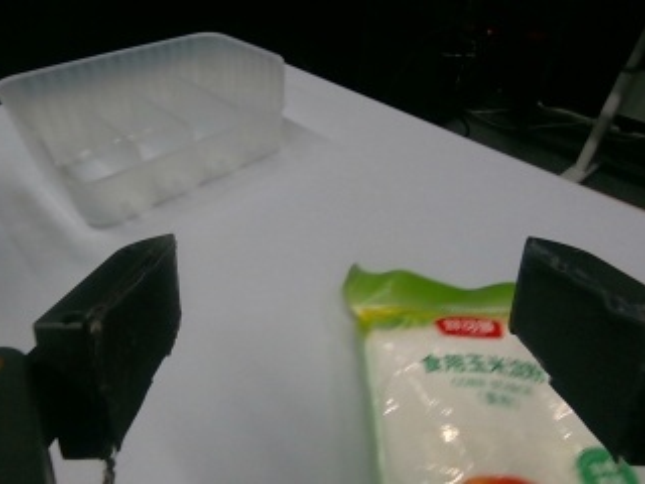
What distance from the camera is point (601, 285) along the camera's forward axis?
7.4 centimetres

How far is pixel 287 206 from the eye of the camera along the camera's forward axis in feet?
1.310

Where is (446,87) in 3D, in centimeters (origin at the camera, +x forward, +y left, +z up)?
(175.9, -48.9, 61.2)

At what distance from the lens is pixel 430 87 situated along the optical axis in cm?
167.0

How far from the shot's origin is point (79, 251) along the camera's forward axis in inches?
13.50

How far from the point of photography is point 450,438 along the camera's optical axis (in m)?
0.212

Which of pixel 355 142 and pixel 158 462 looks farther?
pixel 355 142

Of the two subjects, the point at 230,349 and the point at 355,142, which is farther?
the point at 355,142

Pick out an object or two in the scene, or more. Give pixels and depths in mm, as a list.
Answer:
- bag [470,404]: 225 mm

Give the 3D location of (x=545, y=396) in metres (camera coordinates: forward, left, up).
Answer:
(0.233, -0.116, -0.080)

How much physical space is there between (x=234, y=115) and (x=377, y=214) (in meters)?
0.164

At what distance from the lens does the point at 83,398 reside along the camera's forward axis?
2.46 inches

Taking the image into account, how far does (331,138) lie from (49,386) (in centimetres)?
46.3

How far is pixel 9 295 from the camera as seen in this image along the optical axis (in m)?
0.305

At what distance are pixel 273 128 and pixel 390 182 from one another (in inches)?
5.13

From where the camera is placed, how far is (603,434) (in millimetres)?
72

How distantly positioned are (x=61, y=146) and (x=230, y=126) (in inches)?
6.95
